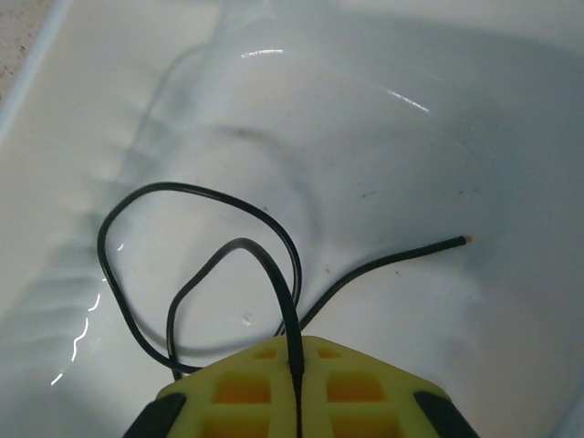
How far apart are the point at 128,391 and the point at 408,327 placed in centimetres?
12.8

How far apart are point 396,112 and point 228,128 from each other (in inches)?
2.75

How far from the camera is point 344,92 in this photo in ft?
0.461

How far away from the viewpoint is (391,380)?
0.067 meters

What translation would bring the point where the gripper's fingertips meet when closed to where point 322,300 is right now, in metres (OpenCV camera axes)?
(0.010, -0.004, 0.049)

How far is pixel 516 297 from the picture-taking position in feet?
0.402

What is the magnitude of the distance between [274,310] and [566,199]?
0.369 feet

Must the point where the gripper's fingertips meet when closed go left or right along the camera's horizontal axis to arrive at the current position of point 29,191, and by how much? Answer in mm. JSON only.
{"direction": "left", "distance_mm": 89}

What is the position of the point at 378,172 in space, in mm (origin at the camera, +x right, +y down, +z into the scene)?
(33, -19, 139)

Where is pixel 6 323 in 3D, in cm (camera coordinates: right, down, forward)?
(-11.0, 3.9, 13.5)

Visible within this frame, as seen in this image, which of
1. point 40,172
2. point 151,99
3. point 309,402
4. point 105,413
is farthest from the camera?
point 105,413

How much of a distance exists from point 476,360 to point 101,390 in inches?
6.33

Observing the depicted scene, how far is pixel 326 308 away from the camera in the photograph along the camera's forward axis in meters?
0.142

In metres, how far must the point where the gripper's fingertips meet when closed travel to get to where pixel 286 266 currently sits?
0.057

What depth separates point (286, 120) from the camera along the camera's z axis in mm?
149

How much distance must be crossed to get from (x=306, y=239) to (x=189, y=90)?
0.258 feet

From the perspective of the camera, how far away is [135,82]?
0.424 ft

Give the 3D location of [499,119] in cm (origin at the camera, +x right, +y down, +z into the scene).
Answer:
(6.9, -3.5, 11.9)

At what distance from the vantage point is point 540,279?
0.121m

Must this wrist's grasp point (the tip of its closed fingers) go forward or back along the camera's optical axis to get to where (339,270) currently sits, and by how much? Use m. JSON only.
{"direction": "forward", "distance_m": 0.049}

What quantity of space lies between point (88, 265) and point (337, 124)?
121mm

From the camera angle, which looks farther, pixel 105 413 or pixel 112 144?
pixel 105 413

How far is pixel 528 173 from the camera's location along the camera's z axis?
0.395 feet

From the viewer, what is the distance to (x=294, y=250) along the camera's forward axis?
0.146 m

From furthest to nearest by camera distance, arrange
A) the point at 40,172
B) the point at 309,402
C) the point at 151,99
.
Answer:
the point at 151,99 > the point at 40,172 > the point at 309,402

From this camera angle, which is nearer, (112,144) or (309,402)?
(309,402)

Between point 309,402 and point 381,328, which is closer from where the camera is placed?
point 309,402
